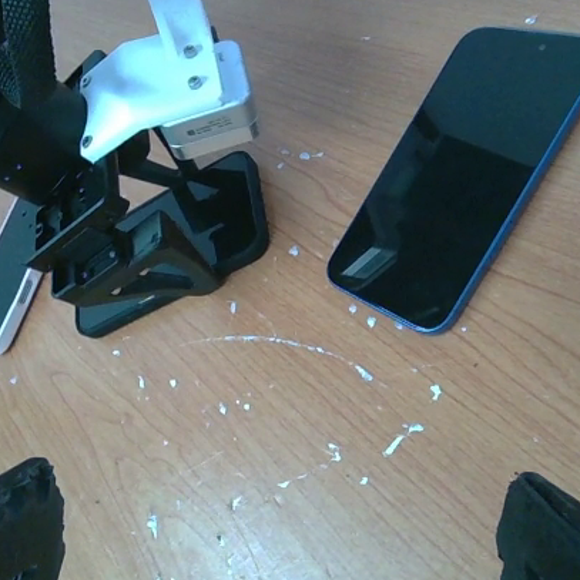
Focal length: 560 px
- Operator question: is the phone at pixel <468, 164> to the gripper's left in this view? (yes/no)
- no
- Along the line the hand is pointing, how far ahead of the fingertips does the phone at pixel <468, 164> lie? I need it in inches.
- In the gripper's forward direction, the gap from the tips to the phone at pixel <468, 164> measures 7.2 in.
